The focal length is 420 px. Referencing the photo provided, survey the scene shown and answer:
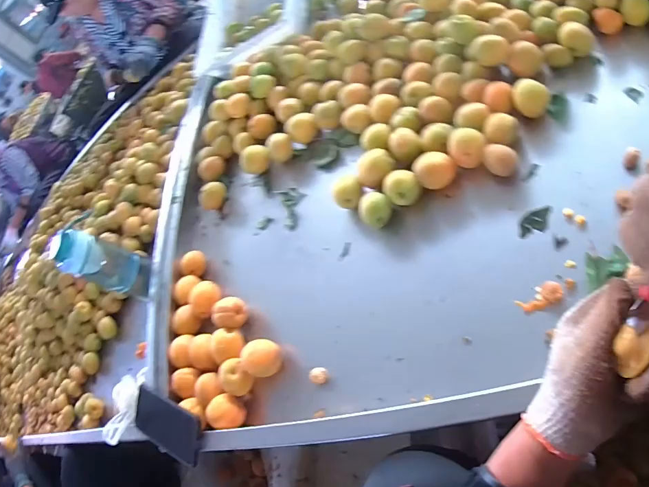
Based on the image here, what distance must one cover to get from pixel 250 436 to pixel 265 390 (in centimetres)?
8.4

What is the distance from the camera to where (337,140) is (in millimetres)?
665

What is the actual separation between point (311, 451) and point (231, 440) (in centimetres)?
51.7

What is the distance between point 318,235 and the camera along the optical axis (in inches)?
23.98

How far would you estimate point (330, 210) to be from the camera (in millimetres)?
610

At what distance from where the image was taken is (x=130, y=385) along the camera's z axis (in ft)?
2.149

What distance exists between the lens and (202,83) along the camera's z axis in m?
0.973

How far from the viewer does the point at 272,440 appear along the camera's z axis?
19.18 inches

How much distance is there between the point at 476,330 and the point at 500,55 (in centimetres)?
36.8

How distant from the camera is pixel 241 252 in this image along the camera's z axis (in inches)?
27.46

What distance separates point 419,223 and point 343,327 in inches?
6.31

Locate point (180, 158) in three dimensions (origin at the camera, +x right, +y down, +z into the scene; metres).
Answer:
(-0.316, -0.184, 0.859)

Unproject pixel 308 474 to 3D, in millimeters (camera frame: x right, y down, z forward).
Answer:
(-69, 553, 931)

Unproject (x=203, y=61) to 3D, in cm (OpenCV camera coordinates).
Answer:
(-32.7, -44.9, 95.9)

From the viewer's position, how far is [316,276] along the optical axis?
1.909ft

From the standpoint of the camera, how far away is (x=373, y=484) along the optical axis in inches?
14.31
